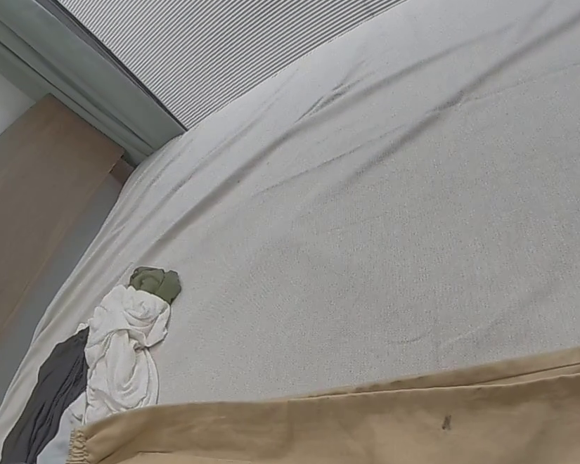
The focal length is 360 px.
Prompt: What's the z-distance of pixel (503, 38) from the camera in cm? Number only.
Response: 49.2

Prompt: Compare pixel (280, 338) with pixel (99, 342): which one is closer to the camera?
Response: pixel (280, 338)

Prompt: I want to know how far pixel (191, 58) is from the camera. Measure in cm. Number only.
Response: 121.1

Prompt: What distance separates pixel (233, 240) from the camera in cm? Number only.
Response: 54.1

